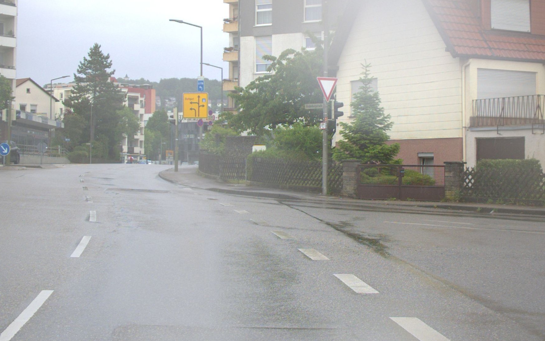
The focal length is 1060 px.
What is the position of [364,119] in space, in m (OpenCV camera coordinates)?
(3.27, -1.82, 37.83)

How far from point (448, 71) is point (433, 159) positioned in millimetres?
2994

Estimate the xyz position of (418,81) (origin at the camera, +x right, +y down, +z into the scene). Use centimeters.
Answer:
(481, -290, 3500)

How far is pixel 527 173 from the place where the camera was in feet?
96.2

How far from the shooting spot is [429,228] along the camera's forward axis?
19704 mm

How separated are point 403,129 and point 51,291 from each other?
25.9 m

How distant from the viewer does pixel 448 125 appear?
3367cm

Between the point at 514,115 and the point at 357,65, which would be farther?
the point at 357,65

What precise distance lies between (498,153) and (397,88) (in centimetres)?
544

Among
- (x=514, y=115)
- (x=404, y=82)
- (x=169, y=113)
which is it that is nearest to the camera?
(x=514, y=115)

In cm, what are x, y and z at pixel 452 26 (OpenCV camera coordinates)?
(559, -443, 3289)

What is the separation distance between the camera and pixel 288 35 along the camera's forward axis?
6376cm

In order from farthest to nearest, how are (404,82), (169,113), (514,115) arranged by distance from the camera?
(169,113) → (404,82) → (514,115)

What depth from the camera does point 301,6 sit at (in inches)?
2492

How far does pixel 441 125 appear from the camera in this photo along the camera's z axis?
33950 millimetres

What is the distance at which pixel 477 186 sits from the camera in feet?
94.6

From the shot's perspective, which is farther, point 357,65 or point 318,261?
point 357,65

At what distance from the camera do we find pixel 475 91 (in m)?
32.7

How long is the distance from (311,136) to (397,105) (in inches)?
122

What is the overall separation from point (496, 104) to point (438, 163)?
9.46 ft

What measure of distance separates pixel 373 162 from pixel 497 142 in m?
3.80

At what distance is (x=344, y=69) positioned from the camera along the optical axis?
38723mm
